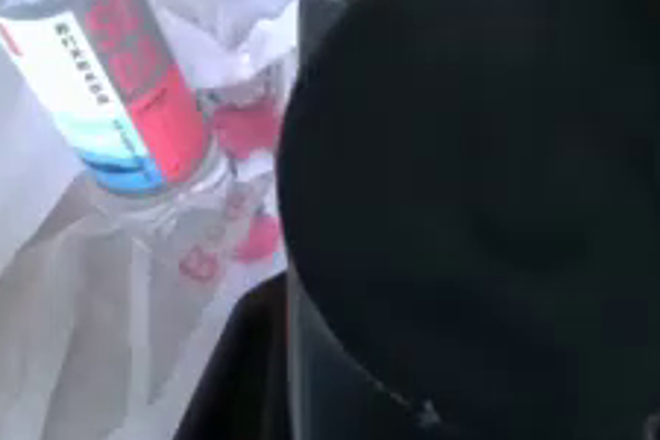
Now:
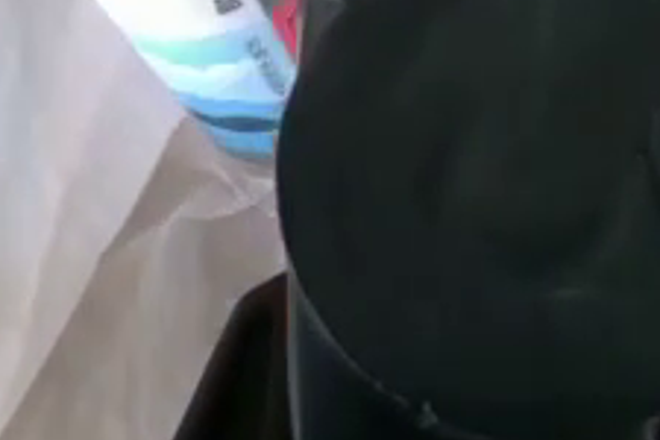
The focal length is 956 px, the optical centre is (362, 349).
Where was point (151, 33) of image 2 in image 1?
[62, 111]
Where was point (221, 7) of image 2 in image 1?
[99, 101]
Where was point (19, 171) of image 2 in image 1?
out of view
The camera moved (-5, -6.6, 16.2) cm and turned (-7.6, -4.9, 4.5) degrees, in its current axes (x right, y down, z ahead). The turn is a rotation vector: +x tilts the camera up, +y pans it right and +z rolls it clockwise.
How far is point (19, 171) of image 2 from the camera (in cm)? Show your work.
In image 1: out of view, so can't triangulate
Depth by eye ≈ 26.6 cm
